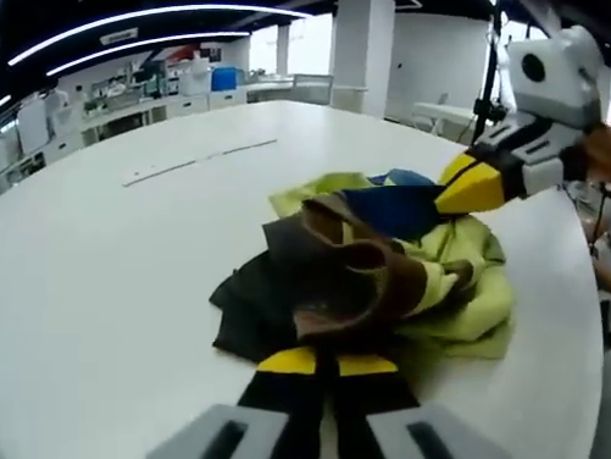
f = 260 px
From the viewpoint, the surface at 237,26 is farther than the surface at 427,366 by approximately 4774 millimeters.
From the viewpoint, the surface at 307,57 is farther than the surface at 493,83 by approximately 4227 millimeters.
The estimated depth of the surface at 182,123 from the camera is 694 millimeters.
From where the picture was taken, the surface at 176,122 is about 738 millimeters away.
The camera sees the surface at 342,122 at a depth of 666 millimeters.
The distance separating the surface at 176,122 and the surface at 427,366 is roughly 909 millimeters.
